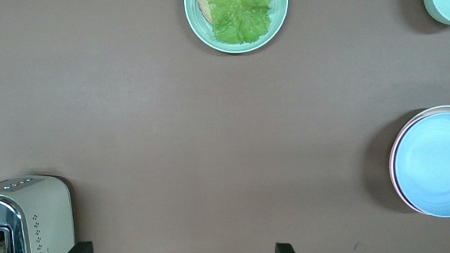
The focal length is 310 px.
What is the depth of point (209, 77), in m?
0.621
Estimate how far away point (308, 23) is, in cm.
60.6
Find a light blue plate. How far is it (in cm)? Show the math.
Location: (425, 150)
Edges: (424, 117), (424, 212)
Size in the image = 212 − 117 = 95 px
True size ≈ 18.3 cm
Distance from the camera = focal length × true size ÷ size in the image = 310 × 18.3 ÷ 95 = 59.7 cm
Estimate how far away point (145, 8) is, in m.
0.611
